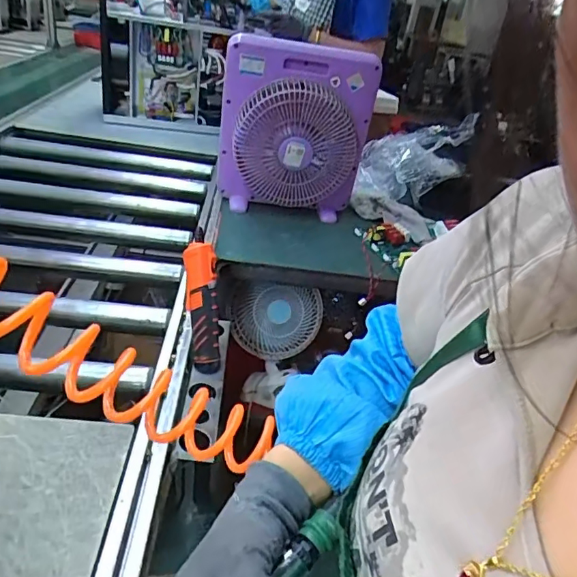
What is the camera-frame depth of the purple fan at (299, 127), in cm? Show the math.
Edge pixels: (269, 36), (240, 212)
True size parallel to the image plane ≈ 38.6 cm
Size in pixels = sqrt((269 - 240)^2 + (212 - 36)^2) = 178 px
Focal length ≈ 500 px
Depth = focal length * true size / size in pixels = 500 * 38.6 / 178 = 108.4 cm
